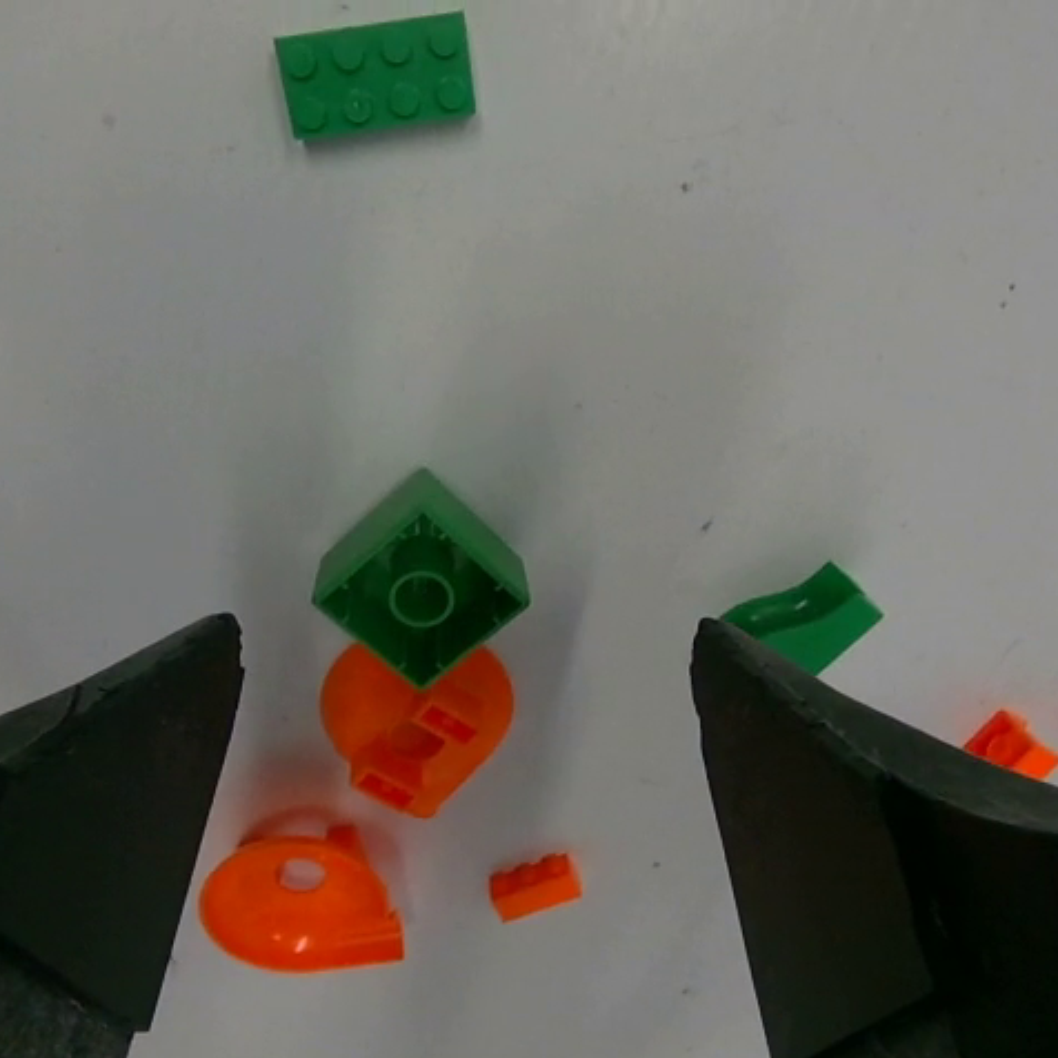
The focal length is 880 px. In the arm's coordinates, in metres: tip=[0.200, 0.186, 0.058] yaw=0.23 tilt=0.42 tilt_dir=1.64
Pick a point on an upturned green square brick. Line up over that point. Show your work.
Upturned green square brick: at (421, 574)
Going straight down, the gripper lands at: (457, 556)
Offset right in the image ~ -0.008 m
Offset up in the image ~ -0.002 m
Image right, in the arm's axes = (cos(yaw), sin(yaw)) = (cos(0.23), sin(0.23)) = (0.974, 0.228)
Image up, in the arm's axes = (-sin(yaw), cos(yaw)) = (-0.228, 0.974)
Move = offset right * image right + offset up * image up = -0.008 * (0.974, 0.228) + (-0.002) * (-0.228, 0.974) = (-0.007, -0.004) m
New position = tip + move = (0.200, 0.186) + (-0.007, -0.004) = (0.193, 0.182) m
Length of the move = sqrt((-0.007)**2 + (-0.004)**2) = 0.008 m
Lined up before the move (within 0.02 m)? 0.008 < 0.02, so yes
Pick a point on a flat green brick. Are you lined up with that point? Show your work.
Flat green brick: at (374, 74)
Going straight down, the gripper lands at: (457, 556)
Offset right in the image ~ -0.011 m
Offset up in the image ~ 0.087 m
Image right, in the arm's axes = (cos(yaw), sin(yaw)) = (cos(0.23), sin(0.23)) = (0.974, 0.228)
Image up, in the arm's axes = (-sin(yaw), cos(yaw)) = (-0.228, 0.974)
Move = offset right * image right + offset up * image up = -0.011 * (0.974, 0.228) + 0.087 * (-0.228, 0.974) = (-0.031, 0.082) m
New position = tip + move = (0.200, 0.186) + (-0.031, 0.082) = (0.169, 0.268) m
Length of the move = sqrt((-0.031)**2 + 0.082**2) = 0.088 m
Lined up (within 0.02 m)? 0.088 >= 0.02, so no
